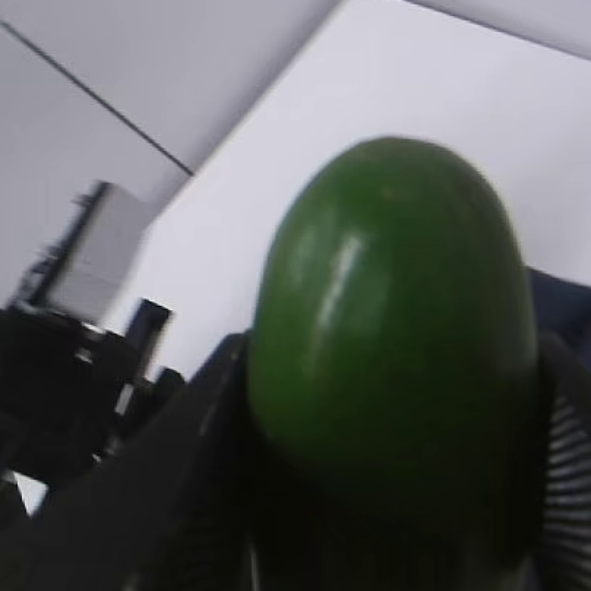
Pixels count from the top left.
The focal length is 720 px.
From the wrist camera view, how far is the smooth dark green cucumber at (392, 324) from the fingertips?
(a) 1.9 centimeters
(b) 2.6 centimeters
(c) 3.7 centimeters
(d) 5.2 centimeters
c
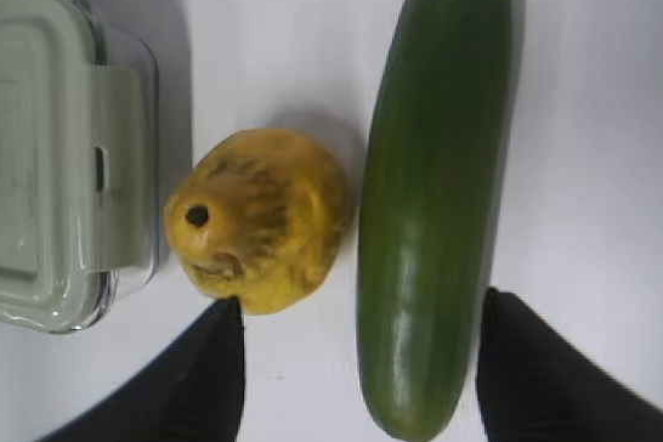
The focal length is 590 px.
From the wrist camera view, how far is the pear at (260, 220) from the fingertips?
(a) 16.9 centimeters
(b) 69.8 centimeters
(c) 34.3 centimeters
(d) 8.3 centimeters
d
